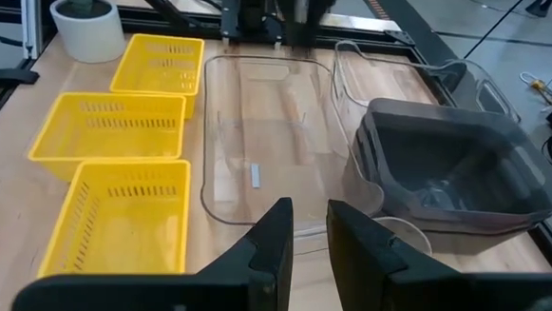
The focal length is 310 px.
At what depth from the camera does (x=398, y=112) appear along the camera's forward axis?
37.1 cm

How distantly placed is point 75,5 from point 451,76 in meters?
0.69

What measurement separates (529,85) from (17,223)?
318.1 centimetres

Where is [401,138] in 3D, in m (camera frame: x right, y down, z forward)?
(0.164, -0.022, 0.398)

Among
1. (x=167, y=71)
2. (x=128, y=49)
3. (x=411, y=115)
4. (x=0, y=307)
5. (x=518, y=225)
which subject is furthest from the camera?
(x=167, y=71)

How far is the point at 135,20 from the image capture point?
0.62 meters

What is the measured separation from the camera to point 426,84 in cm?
64.3

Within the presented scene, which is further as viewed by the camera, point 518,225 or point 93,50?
point 93,50

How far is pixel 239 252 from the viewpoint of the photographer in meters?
0.07

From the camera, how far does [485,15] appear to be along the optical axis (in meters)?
3.31

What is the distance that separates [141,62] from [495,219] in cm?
54.3

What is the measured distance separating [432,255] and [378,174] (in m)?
0.14

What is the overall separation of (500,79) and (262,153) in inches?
108.45

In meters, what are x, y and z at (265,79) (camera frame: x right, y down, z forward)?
(-0.019, -0.140, 0.571)

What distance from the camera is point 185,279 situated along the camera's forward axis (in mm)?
36

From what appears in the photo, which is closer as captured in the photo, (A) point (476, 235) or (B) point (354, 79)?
(A) point (476, 235)

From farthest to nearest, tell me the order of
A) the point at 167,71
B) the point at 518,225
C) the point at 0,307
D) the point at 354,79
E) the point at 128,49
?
1. the point at 354,79
2. the point at 167,71
3. the point at 128,49
4. the point at 518,225
5. the point at 0,307

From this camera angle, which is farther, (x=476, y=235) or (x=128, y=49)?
(x=128, y=49)

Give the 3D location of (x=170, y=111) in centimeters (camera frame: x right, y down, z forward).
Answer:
(-14.5, -6.0, 42.9)

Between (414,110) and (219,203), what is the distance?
10.48 inches

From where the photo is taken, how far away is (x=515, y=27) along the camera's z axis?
126.64 inches

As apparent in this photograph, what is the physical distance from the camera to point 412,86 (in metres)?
0.63

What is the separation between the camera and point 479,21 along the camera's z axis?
10.406 feet
